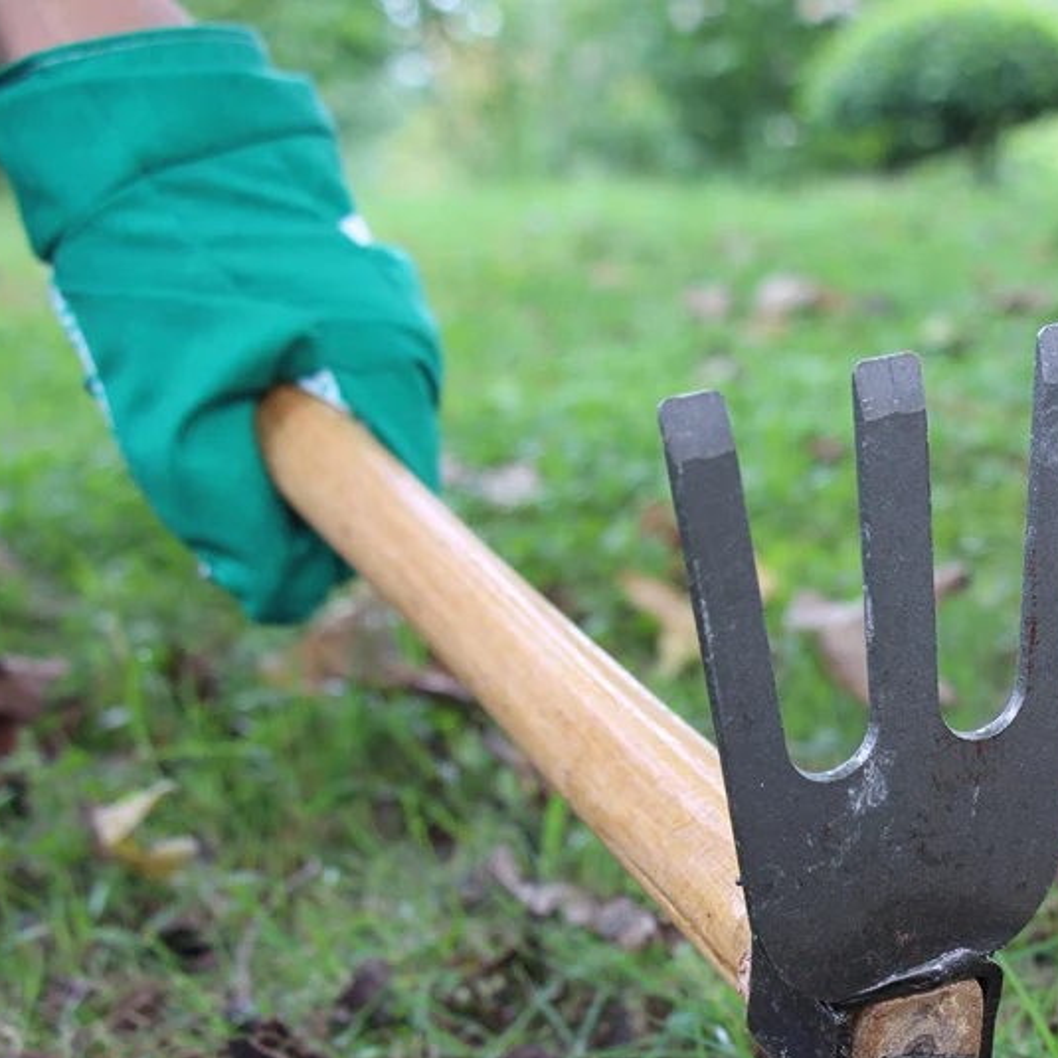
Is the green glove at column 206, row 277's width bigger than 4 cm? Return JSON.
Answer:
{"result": true}
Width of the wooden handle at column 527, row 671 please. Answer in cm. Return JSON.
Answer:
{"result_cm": 3.0}
